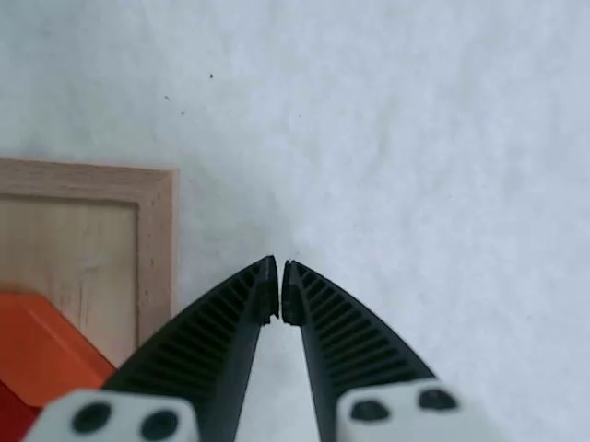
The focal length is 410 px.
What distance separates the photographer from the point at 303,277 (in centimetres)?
11.7

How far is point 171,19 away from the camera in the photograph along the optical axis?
0.12 m

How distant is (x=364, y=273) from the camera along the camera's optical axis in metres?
0.14

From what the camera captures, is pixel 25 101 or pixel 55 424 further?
pixel 25 101

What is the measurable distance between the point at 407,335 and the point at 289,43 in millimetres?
102

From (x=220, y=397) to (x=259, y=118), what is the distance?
80mm

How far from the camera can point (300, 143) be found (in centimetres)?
12.9

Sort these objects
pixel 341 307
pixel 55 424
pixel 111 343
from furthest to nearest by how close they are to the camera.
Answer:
pixel 111 343 → pixel 341 307 → pixel 55 424

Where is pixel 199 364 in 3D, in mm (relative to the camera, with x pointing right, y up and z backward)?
(-22, -30, -87)

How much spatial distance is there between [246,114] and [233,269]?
4.9cm

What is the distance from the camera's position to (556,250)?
0.14m

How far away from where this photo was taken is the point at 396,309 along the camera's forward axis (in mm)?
140

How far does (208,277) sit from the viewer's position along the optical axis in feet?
0.45

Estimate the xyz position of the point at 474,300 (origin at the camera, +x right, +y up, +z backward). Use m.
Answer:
(0.058, -0.027, -0.141)

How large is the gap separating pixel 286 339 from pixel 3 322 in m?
0.09

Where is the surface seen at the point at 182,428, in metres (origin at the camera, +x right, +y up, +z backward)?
(-0.020, -0.034, -0.068)

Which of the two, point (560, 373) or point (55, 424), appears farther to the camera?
point (560, 373)

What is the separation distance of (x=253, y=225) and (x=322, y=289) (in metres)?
0.03

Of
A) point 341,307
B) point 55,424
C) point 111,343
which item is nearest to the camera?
point 55,424

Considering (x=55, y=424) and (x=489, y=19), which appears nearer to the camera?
(x=55, y=424)

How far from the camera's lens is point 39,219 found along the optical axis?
128 mm

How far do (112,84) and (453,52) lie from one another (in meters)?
0.10

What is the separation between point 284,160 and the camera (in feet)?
0.43
